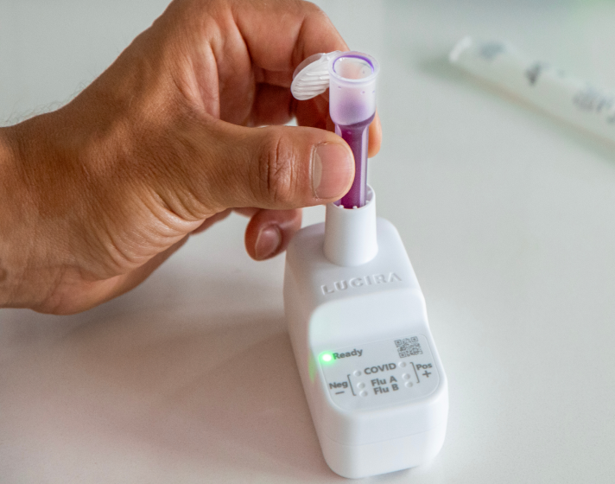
The maximum extent of the covid label at 381,372 is roughly 4 cm.
Along the camera's viewing axis, the white hinged cap at 312,76 is 36 cm out.
The longest visible dimension of the white hinged cap at 312,76 is 2 cm.
